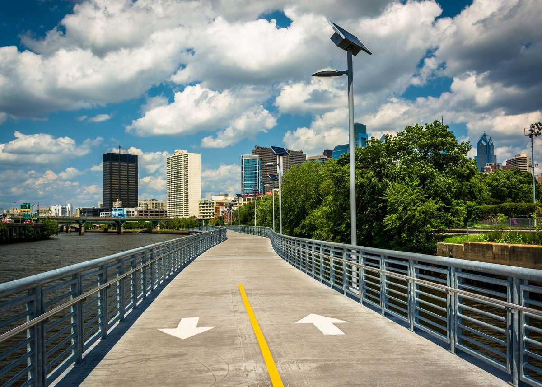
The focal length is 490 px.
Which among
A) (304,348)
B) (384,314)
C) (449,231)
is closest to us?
(304,348)

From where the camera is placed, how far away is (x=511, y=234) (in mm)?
29844

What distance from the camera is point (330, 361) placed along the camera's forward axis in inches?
263

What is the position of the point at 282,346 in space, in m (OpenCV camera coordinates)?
(0.18, 2.33, 7.49)

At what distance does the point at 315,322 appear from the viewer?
9.40m

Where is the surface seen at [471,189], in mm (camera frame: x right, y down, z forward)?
(19292, -347, 47312)

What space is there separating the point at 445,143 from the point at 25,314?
44.6 m

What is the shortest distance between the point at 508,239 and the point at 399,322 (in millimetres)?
22874

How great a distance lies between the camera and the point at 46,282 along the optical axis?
5.59m

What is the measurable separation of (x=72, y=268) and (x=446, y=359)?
522 centimetres

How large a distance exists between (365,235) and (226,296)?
36889 millimetres

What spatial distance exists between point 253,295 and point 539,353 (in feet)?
27.1

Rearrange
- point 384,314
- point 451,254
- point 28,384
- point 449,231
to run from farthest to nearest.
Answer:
point 449,231
point 451,254
point 384,314
point 28,384

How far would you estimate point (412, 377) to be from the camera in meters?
5.91

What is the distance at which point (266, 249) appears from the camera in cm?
3816

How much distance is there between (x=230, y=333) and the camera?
27.7 feet

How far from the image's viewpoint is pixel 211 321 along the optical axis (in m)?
9.55

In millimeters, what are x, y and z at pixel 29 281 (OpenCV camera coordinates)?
(-2563, 935, 5227)

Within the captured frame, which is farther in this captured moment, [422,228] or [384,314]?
[422,228]

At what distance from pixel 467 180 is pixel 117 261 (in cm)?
4287

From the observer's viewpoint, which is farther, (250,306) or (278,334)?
(250,306)

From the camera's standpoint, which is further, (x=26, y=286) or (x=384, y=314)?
(x=384, y=314)

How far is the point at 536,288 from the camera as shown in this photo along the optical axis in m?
5.00
